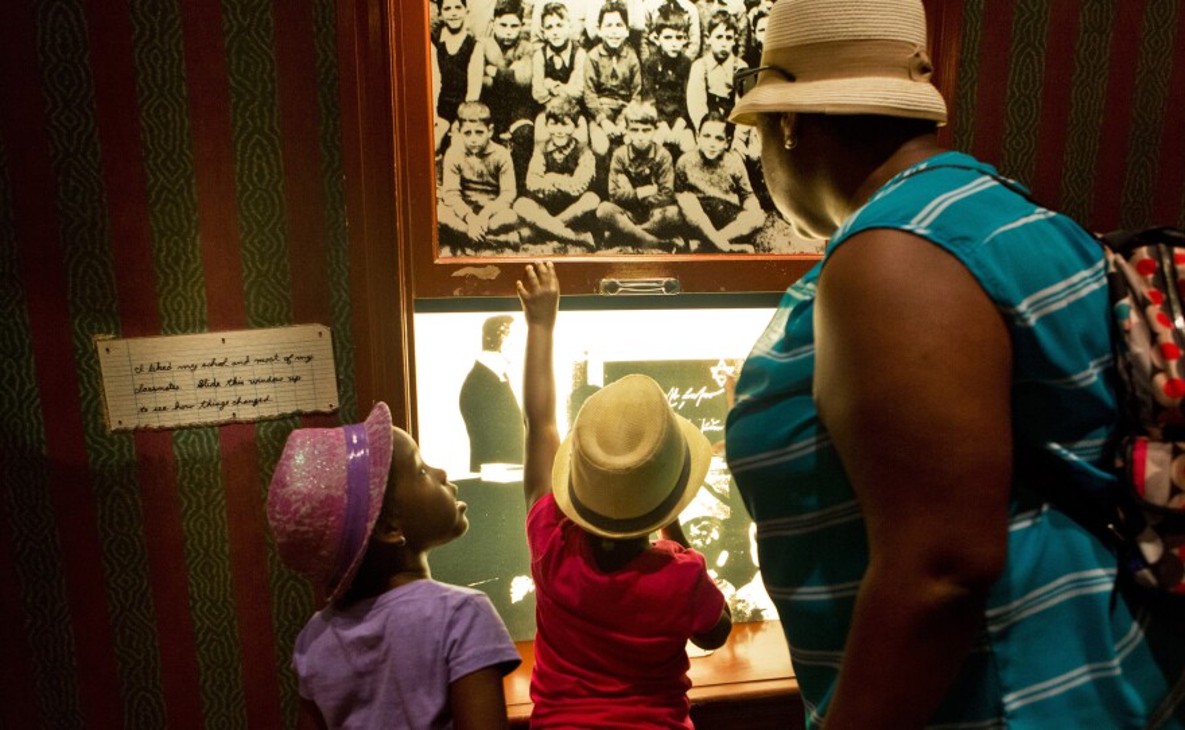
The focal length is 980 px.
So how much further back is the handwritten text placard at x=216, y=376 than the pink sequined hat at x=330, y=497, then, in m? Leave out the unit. 0.25
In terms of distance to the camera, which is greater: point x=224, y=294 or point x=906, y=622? point x=224, y=294
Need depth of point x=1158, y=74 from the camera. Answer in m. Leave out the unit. 1.65
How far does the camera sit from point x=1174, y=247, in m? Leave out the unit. 0.92
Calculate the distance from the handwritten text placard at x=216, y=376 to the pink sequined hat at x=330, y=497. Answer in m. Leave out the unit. 0.38
